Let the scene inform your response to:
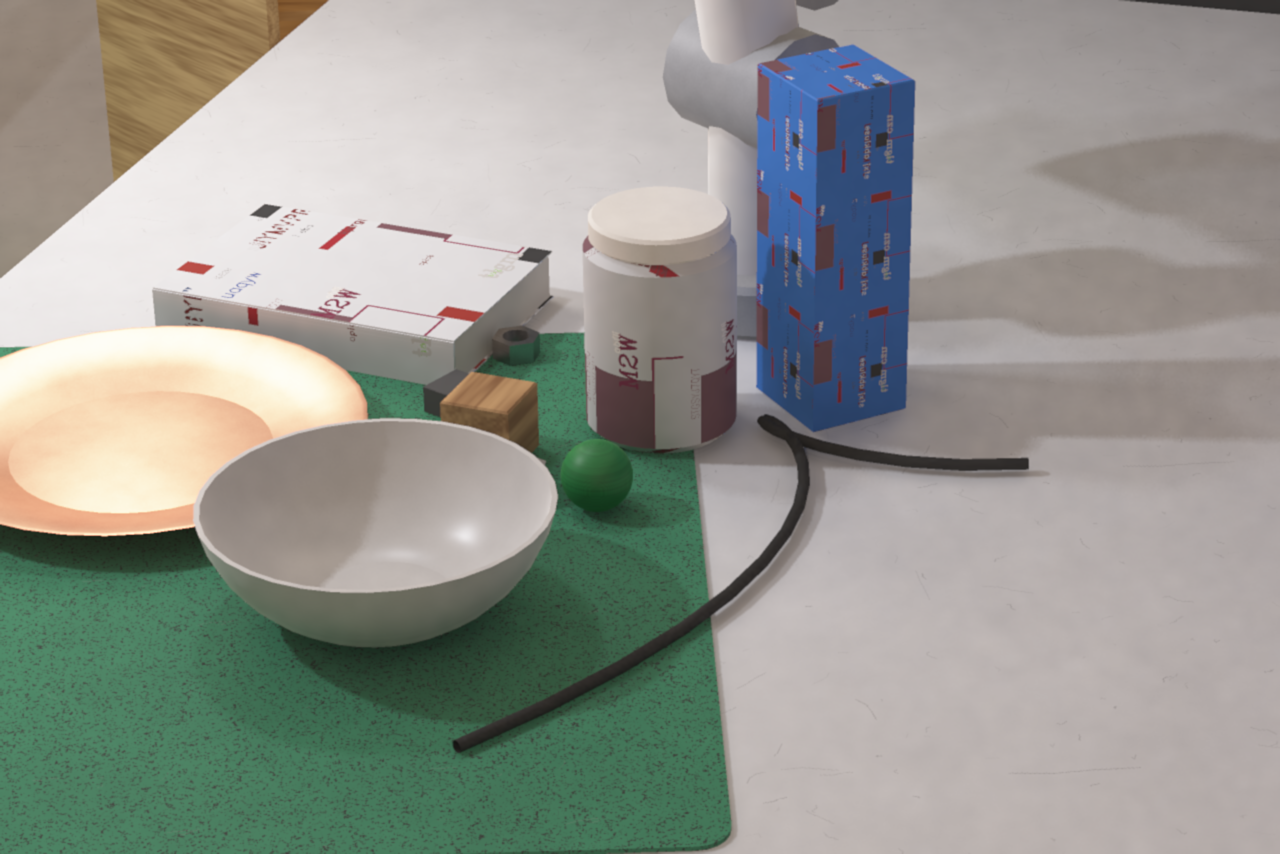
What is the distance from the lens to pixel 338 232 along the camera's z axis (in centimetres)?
198.3

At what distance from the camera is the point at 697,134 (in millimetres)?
2215

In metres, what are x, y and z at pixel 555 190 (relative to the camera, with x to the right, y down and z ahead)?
(-0.058, -0.161, 2.127)

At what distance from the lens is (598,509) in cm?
170.5

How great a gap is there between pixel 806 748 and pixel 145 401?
52.3cm

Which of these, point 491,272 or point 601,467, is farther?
point 491,272

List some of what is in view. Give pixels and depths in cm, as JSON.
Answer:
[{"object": "book", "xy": [359, 291], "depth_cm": 190.3}, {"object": "box", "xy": [833, 235], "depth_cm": 175.2}]

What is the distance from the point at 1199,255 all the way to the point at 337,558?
65.6cm

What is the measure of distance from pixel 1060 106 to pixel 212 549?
35.93 inches

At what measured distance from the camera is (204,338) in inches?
73.95

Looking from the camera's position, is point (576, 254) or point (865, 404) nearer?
point (865, 404)

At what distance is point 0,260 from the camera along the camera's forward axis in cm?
352.4

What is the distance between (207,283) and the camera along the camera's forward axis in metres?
1.92

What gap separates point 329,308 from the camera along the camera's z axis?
1.88 meters

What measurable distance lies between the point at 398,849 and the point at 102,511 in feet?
1.21

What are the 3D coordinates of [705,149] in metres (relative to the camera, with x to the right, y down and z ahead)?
(0.046, -0.194, 2.189)

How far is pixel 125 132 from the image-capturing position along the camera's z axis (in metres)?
3.34

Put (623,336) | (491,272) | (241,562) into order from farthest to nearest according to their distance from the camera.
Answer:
(491,272) → (623,336) → (241,562)
